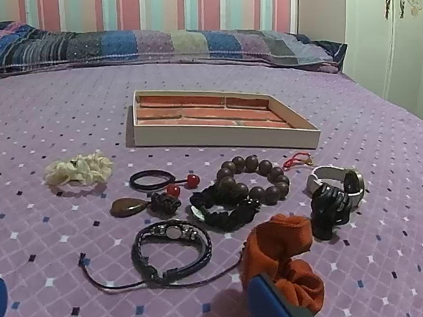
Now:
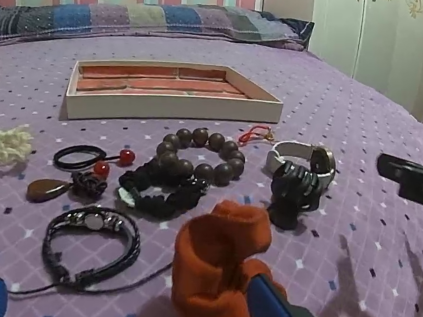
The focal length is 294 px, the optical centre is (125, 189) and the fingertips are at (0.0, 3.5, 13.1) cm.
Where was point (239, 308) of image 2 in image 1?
[290, 290]
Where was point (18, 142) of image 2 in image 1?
[98, 166]
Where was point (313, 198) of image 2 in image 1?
[344, 213]
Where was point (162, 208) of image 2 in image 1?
[226, 222]
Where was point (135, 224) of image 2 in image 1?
[207, 234]
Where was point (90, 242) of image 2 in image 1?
[170, 249]
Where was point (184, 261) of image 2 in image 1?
[252, 255]
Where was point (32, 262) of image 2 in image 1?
[124, 264]
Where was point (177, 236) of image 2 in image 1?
[248, 237]
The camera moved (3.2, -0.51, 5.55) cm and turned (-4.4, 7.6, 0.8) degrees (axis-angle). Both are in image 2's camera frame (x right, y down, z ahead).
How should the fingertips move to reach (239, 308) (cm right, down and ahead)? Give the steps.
In image 1: (290, 290)
Lens distortion: too large to triangulate
Estimated depth ≈ 12.9 cm
Right of the camera ≈ 5.6 cm
Down from the camera ≈ 5.9 cm
From the fingertips = (right, down, depth) - fingertips = (5.6, 5.9, 12.9) - (0.0, 3.5, 13.1) = (5.6, 2.4, -0.2) cm
Would closing now pinch that exact spot? no
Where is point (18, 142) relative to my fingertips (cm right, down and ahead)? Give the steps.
In image 1: (98, 166)
Lens distortion: too large to triangulate
Estimated depth ≈ 29.5 cm
Right of the camera ≈ -11.3 cm
Down from the camera ≈ -5.0 cm
From the fingertips = (right, down, depth) - fingertips = (-11.3, -5.0, 29.5) - (0.0, 3.5, 13.1) = (-11.3, -8.5, 16.4) cm
Would closing now pinch that exact spot? no
